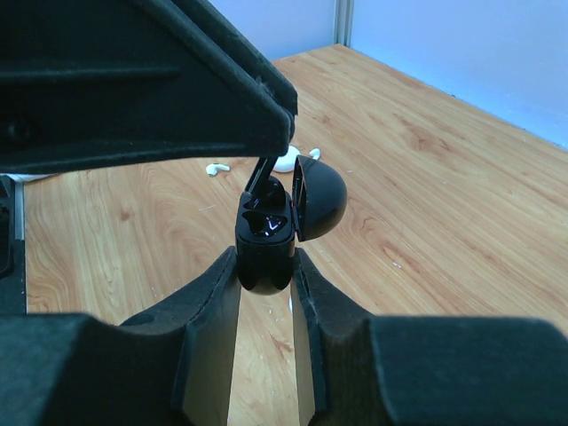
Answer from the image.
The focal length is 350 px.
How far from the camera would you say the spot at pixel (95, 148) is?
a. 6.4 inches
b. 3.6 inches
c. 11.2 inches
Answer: b. 3.6 inches
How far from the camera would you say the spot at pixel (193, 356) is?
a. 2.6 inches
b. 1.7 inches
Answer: a. 2.6 inches
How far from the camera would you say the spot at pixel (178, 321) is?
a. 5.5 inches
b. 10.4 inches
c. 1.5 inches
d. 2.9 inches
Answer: d. 2.9 inches
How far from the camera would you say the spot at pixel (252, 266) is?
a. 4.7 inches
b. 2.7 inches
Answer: a. 4.7 inches
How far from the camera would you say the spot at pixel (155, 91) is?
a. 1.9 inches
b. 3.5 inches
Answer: b. 3.5 inches
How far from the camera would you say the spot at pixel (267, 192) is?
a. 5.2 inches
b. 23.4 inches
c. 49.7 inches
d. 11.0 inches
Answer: a. 5.2 inches
